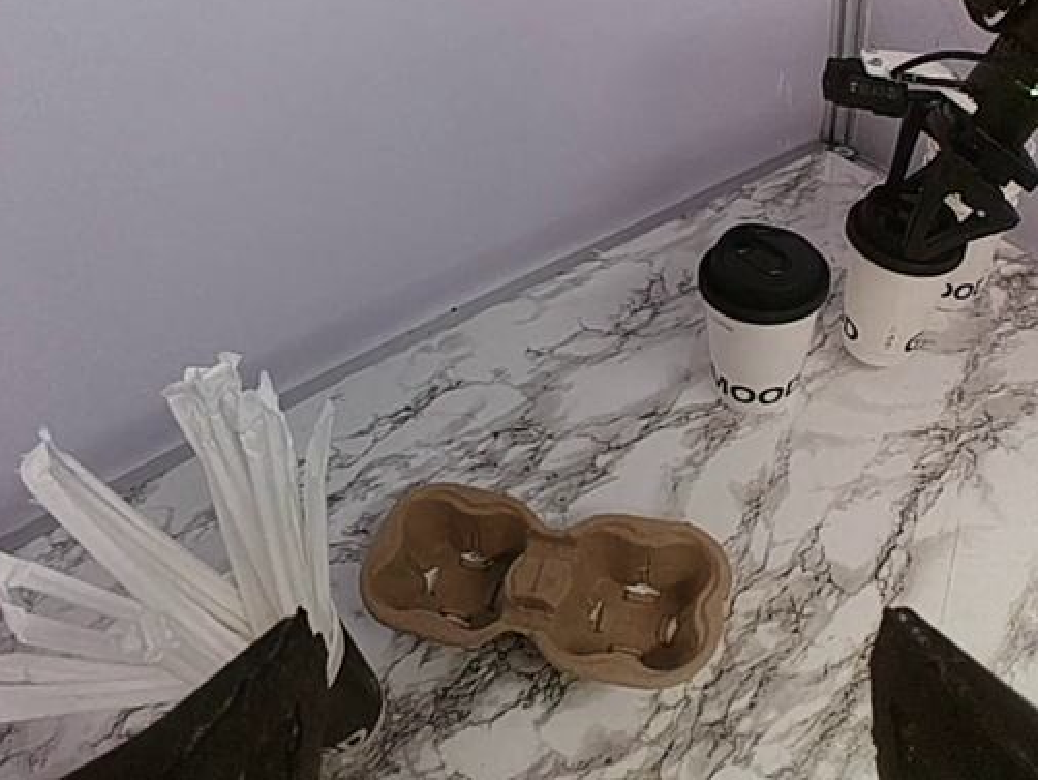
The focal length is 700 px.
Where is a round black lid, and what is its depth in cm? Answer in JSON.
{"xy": [877, 222], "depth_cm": 45.3}
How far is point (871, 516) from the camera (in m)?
0.43
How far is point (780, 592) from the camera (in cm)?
39.3
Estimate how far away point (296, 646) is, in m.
0.09
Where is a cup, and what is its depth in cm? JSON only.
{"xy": [764, 278], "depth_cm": 43.7}
